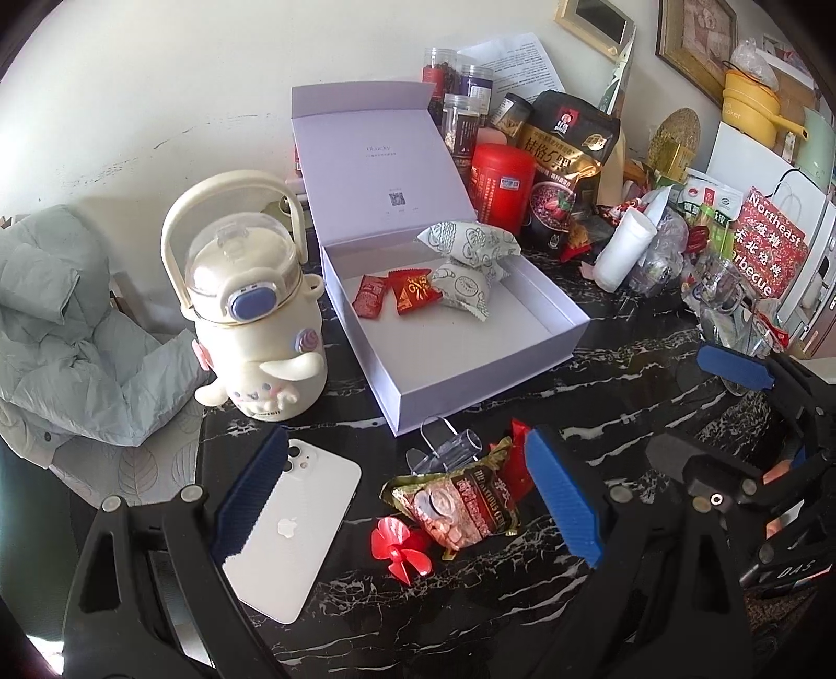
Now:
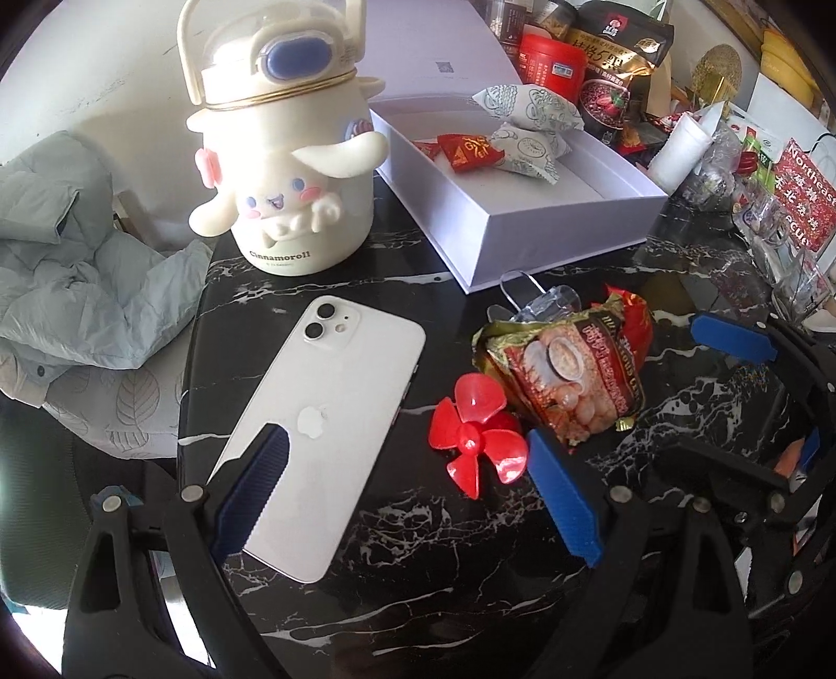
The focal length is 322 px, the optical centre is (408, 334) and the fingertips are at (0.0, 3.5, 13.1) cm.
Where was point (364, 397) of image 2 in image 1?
[320, 513]
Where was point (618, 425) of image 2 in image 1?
[505, 533]
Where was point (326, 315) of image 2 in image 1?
[294, 455]
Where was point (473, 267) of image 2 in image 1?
[397, 421]
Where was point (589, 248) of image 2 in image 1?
[507, 383]
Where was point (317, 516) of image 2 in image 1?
[291, 585]
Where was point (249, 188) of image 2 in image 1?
[234, 386]
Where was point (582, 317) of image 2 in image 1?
[458, 473]
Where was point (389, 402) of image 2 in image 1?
[336, 517]
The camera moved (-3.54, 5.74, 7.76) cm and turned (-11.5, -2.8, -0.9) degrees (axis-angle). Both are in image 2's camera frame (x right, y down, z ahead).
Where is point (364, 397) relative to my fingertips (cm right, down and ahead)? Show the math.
Same point in image 1: (320, 513)
Lens distortion: too large to triangulate
Estimated depth ≈ 15.4 cm
Right of the camera = (x − centre x) × depth / focal length = (364 − 408) × 15.4 / 322 = -2.1 cm
Down from the camera = (y − centre y) × depth / focal length = (397 − 334) × 15.4 / 322 = 3.0 cm
Offset = (right, down, depth) − fingertips = (-2.1, 3.0, 15.4) − (0.0, 3.5, 13.1) = (-2.1, -0.5, 2.3) cm
Between the fingers? no
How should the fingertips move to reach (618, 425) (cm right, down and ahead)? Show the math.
Same point in image 1: (505, 533)
Lens distortion: too large to triangulate
Estimated depth ≈ 14.3 cm
Right of the camera ≈ 11.5 cm
Down from the camera ≈ 5.0 cm
Offset = (right, down, depth) − fingertips = (11.5, 5.0, 14.3) − (0.0, 3.5, 13.1) = (11.5, 1.5, 1.2) cm
Between the fingers? no
